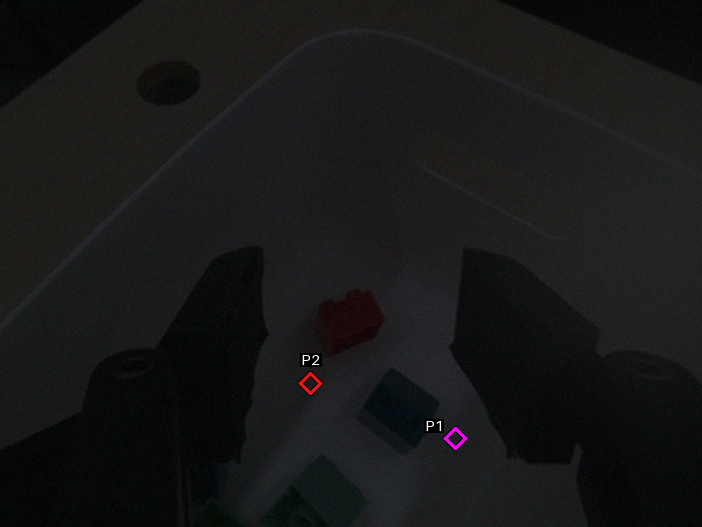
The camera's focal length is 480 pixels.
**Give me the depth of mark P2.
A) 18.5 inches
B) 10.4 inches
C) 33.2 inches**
B)

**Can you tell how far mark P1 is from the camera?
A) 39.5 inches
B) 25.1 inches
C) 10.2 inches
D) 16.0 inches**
C)

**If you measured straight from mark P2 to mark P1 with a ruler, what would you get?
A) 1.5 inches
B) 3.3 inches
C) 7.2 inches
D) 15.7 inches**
B)

